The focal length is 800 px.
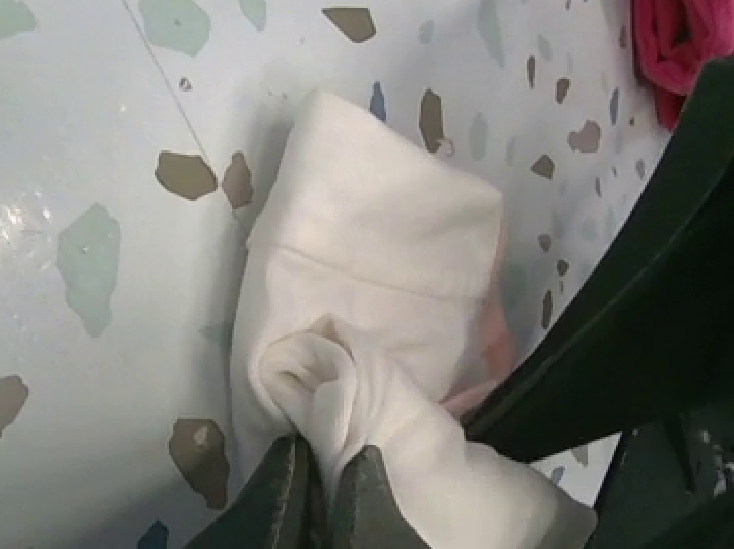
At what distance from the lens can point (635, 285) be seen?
0.183 metres

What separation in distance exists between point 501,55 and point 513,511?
136mm

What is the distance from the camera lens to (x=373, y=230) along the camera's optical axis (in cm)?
16.3

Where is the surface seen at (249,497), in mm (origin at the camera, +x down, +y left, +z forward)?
(31, 16, 109)

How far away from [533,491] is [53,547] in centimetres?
10.2

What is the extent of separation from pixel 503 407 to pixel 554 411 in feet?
0.051

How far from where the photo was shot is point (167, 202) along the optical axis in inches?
5.51

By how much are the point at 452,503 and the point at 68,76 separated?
0.343 feet

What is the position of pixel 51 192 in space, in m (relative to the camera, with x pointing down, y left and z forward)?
(-0.012, 0.048, 0.122)

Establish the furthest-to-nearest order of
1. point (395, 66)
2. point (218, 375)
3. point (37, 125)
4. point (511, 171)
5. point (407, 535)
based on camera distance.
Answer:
point (511, 171) → point (395, 66) → point (218, 375) → point (37, 125) → point (407, 535)

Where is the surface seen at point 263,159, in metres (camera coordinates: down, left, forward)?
(-0.023, 0.021, 0.159)

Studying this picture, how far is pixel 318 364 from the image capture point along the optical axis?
5.71 inches

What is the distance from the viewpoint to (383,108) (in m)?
0.192

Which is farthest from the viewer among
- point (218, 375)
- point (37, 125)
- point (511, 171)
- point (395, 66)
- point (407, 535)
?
point (511, 171)

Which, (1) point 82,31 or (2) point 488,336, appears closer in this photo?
(1) point 82,31

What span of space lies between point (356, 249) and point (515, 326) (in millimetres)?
105

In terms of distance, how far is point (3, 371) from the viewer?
115 mm

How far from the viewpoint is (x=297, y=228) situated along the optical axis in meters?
0.152

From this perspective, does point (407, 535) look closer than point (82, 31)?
Yes

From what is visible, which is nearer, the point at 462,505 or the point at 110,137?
the point at 110,137

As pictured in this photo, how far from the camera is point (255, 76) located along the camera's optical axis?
0.515 feet

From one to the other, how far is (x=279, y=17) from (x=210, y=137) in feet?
0.105

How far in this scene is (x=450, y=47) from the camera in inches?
8.52
